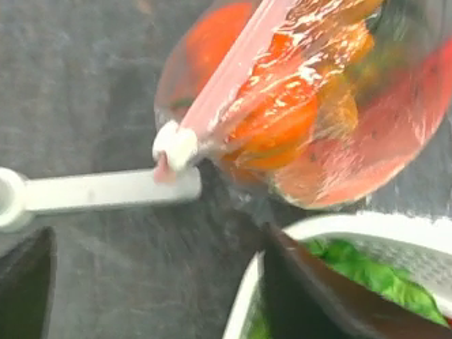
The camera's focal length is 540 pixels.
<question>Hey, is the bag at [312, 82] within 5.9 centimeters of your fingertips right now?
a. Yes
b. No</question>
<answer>b. No</answer>
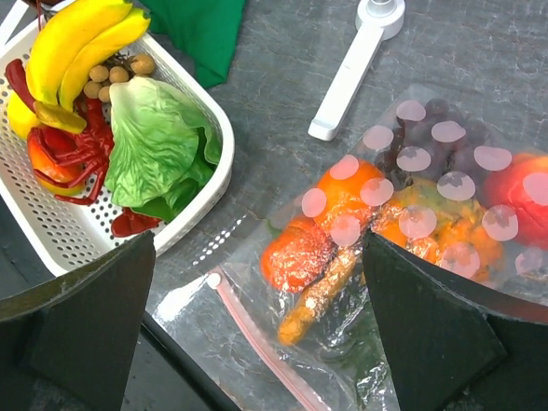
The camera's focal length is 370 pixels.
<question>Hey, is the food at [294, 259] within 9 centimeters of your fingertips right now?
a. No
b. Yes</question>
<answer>a. No</answer>
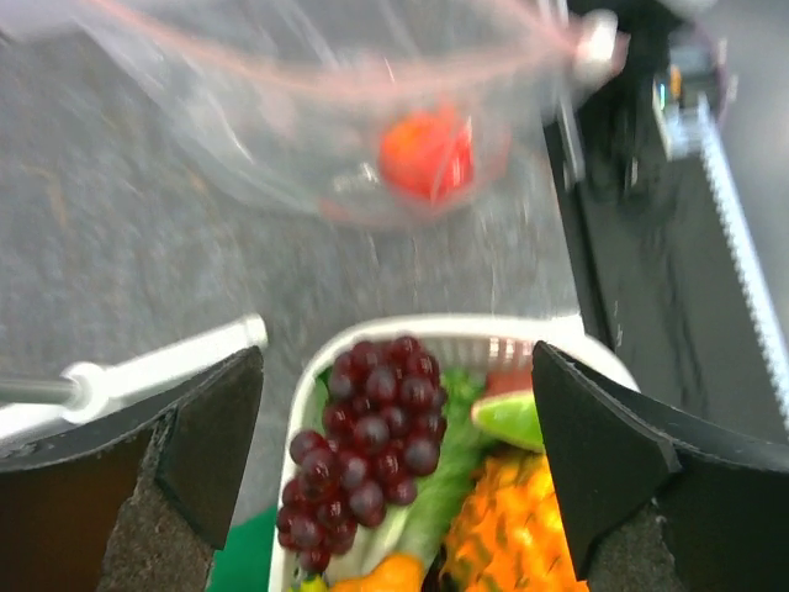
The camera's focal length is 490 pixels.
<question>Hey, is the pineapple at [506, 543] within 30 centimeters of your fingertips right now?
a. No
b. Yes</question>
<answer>b. Yes</answer>
